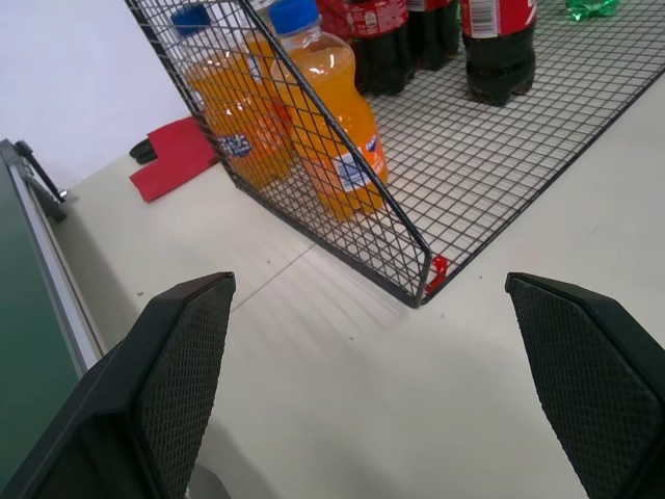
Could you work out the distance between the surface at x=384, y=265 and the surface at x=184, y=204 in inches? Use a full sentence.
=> distance from the surface at x=384, y=265 to the surface at x=184, y=204 is roughly 10.1 inches
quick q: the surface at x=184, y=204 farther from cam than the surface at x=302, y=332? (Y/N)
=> Y
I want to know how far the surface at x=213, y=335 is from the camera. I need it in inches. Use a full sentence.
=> The picture puts the surface at x=213, y=335 at a depth of 3.4 inches.
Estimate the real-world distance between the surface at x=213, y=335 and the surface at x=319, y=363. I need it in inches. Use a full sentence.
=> distance from the surface at x=213, y=335 to the surface at x=319, y=363 is roughly 7.0 inches
